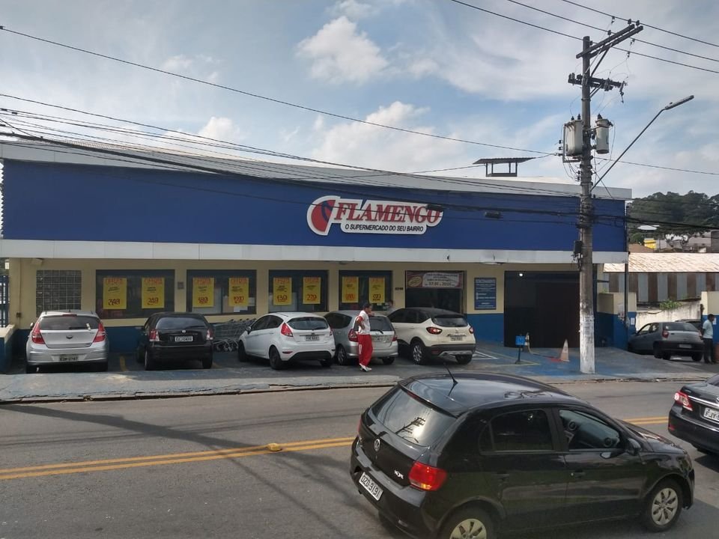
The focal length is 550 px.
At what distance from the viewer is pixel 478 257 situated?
1988cm

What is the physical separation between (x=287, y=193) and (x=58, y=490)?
12.8 meters

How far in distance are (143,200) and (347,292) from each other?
303 inches

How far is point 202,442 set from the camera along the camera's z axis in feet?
25.0

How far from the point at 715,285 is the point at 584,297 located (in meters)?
28.5

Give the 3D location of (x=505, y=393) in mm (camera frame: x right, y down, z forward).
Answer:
(1359, 1150, 5133)

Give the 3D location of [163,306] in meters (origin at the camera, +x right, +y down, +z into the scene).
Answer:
(-6.22, 1.18, 17.56)

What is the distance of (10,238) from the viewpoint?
14.3m

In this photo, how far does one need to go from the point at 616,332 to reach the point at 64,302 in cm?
2047

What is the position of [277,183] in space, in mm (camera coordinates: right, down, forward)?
(-2588, -2706, 17453)

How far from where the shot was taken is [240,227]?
55.8 ft

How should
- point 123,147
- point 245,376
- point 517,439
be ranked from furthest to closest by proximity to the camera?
point 123,147 → point 245,376 → point 517,439

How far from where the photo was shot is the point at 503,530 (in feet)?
15.3

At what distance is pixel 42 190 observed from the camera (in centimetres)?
1477

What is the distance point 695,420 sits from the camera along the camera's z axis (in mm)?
7492

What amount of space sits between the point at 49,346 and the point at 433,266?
13.3 meters

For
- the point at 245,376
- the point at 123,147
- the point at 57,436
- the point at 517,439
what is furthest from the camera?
the point at 123,147

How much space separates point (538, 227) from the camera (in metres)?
21.1

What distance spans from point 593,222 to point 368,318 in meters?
7.49

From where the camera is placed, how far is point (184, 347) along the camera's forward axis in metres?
13.4

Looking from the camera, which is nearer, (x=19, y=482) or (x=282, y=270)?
(x=19, y=482)

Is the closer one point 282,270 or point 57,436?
point 57,436
